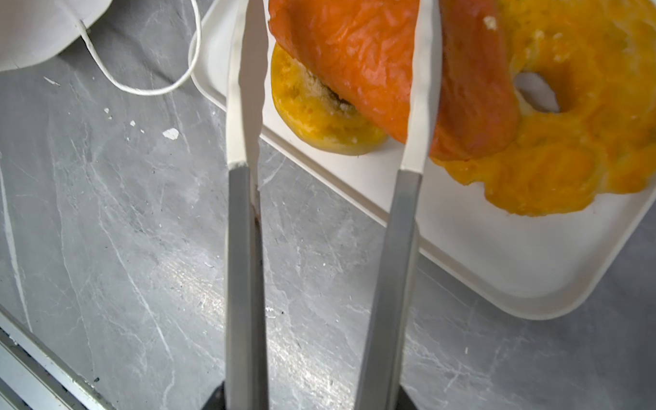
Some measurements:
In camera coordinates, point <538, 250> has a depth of 21 cm.
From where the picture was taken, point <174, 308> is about 24 cm away.
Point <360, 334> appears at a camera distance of 22 cm.
